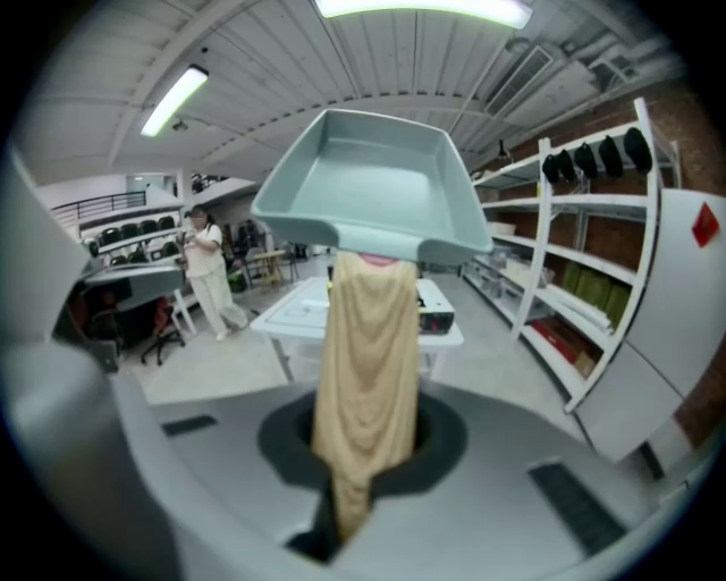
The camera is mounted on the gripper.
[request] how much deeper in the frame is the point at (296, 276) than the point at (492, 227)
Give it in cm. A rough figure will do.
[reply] 188
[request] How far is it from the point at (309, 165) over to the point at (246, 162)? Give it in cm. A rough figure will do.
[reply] 466
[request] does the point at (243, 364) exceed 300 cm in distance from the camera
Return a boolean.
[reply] false
